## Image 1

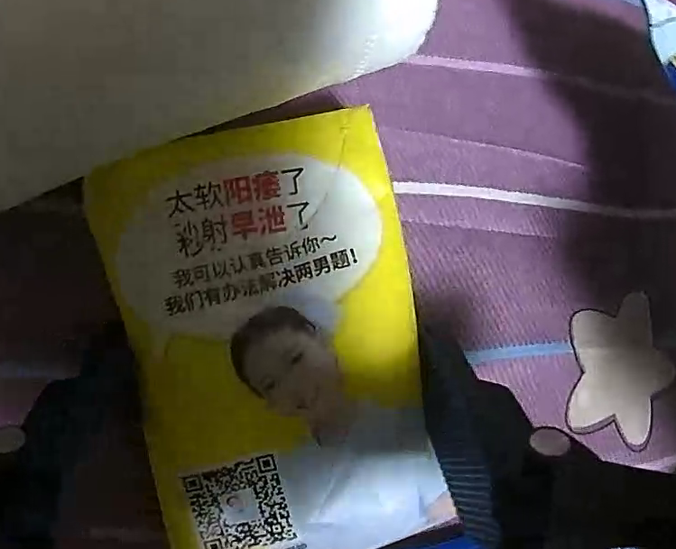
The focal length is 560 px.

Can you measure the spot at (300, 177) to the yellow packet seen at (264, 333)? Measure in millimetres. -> 35
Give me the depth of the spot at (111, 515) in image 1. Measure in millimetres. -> 122
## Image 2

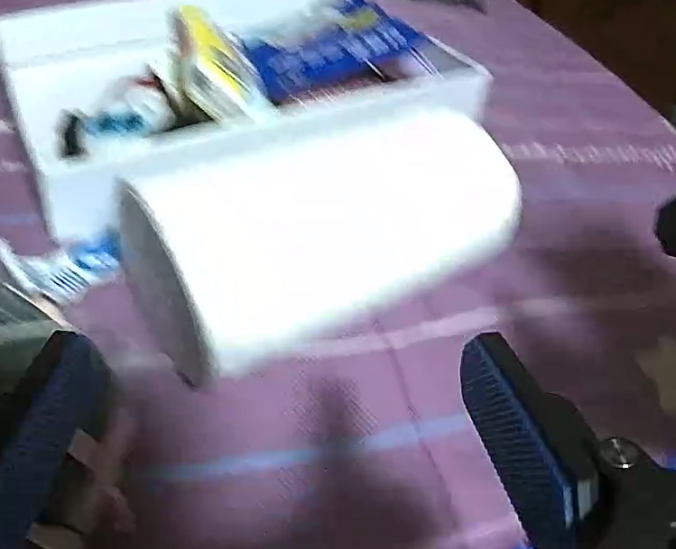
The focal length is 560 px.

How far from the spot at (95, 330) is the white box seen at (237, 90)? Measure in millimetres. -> 125
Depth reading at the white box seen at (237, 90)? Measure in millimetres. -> 242
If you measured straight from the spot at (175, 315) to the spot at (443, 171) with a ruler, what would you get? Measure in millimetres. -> 110
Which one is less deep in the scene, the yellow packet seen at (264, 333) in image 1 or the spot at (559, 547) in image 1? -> spot at (559, 547) in image 1
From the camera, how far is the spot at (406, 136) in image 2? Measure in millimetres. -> 209
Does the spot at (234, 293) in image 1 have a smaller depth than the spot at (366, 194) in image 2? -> yes
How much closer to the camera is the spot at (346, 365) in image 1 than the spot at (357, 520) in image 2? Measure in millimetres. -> 42
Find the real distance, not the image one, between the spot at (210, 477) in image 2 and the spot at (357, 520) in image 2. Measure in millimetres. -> 48
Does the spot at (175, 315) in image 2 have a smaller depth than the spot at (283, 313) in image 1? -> no
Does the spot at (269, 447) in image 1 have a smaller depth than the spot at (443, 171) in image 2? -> yes
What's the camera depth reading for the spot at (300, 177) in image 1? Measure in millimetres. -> 119
